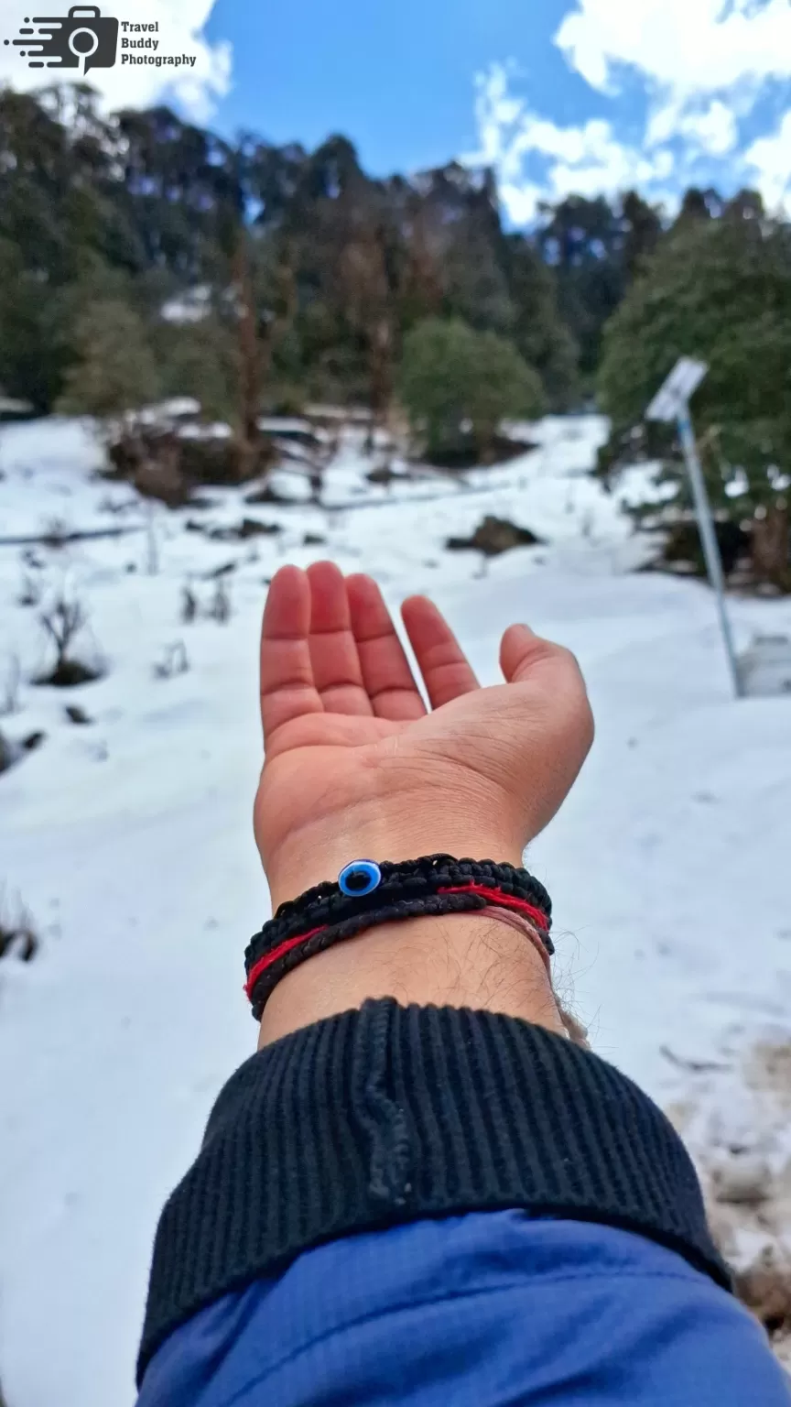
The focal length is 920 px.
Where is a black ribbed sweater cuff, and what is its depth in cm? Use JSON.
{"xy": [413, 1147], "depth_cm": 15.7}
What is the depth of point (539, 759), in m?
0.286
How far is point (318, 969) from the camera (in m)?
0.215
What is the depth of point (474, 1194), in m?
0.151
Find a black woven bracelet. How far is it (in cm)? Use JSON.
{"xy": [386, 906], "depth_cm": 21.6}
